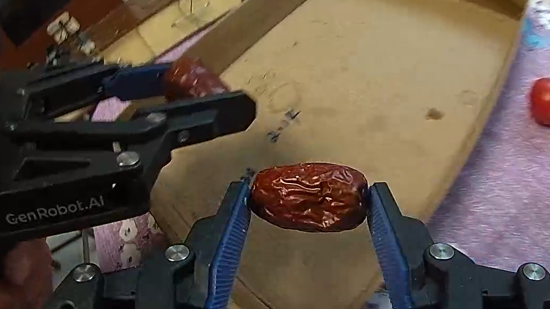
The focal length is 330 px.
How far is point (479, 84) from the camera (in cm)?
20.7
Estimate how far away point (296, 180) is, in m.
0.110
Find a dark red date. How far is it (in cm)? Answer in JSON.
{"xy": [308, 197], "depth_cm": 10.7}
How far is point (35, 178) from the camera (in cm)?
6.6
